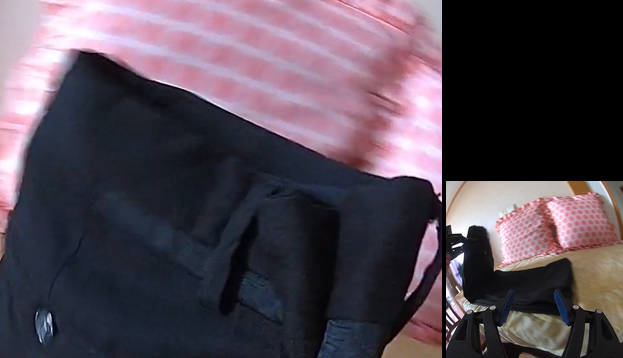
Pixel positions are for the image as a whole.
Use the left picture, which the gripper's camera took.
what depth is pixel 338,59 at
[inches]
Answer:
18.4
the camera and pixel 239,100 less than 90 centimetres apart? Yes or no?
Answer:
yes
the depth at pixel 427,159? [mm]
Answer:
495
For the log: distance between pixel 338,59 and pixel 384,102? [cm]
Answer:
10.4
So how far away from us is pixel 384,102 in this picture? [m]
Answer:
0.514
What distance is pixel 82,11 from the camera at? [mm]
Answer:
421
